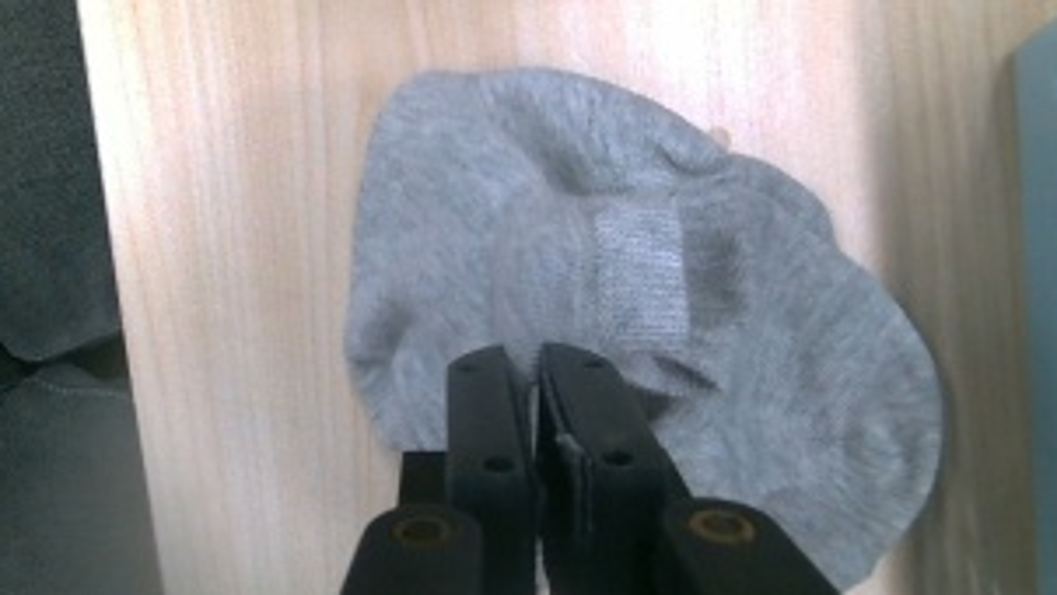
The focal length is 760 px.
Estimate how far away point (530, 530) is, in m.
0.080
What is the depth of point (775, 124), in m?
0.172
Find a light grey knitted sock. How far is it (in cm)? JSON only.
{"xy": [610, 194], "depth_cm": 15.7}
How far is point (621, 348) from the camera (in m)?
0.146
